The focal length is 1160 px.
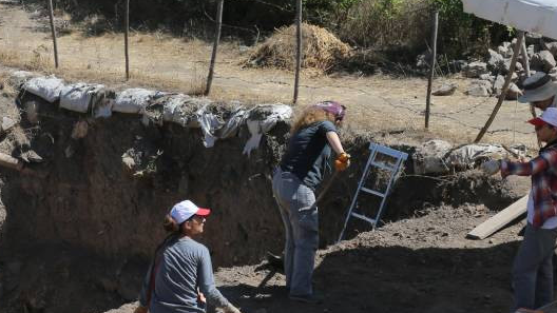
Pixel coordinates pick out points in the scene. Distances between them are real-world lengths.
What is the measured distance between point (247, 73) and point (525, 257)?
740cm

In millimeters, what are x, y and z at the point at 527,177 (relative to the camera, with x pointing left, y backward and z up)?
(-2302, -11094, -199)

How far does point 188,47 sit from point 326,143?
25.2ft

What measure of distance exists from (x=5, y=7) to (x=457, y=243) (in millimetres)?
11425

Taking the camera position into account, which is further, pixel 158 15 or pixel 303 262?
pixel 158 15

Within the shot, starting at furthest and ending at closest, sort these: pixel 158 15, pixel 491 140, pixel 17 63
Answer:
1. pixel 158 15
2. pixel 17 63
3. pixel 491 140

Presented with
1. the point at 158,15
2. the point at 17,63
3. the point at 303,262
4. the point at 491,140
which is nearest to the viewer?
the point at 303,262

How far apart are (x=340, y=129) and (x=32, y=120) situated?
13.3 feet

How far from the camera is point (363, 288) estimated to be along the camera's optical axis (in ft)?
32.1

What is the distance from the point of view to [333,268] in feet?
33.6

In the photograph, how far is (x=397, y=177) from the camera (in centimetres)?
1144

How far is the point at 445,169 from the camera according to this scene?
1123cm

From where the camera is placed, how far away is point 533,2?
8351 millimetres

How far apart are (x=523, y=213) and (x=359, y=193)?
181 cm

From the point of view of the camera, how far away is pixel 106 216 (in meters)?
13.8

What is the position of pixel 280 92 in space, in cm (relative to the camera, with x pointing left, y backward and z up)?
(-1, -1400, 77)

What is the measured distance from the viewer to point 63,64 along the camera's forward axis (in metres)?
15.2

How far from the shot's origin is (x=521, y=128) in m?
12.6

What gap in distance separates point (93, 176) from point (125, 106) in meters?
1.00

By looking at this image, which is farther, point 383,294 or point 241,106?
point 241,106

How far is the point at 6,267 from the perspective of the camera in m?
13.6

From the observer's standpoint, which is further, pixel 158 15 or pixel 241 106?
pixel 158 15

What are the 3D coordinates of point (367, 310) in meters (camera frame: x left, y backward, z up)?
(-0.71, -9.37, -1.23)
